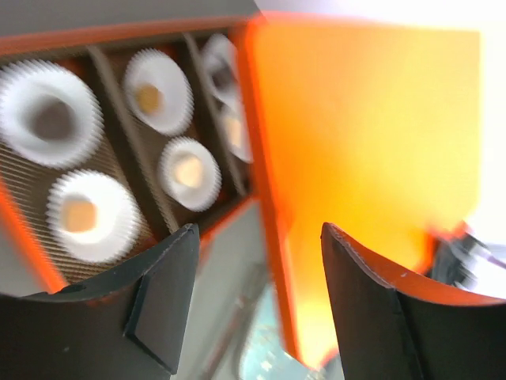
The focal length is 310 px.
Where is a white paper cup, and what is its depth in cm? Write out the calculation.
Location: (30, 83)
Edge pixels: (51, 62), (51, 166)
Span in pixels = 166 − 62 = 104 px
Real span ≈ 8.0 cm
Distance from the camera = focal length × real span ÷ span in pixels = 310 × 8.0 ÷ 104 = 23.8 cm
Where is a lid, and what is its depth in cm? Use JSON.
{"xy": [362, 111], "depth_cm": 19.3}
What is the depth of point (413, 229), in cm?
25.5
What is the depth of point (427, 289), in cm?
7.2
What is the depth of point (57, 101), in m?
0.24
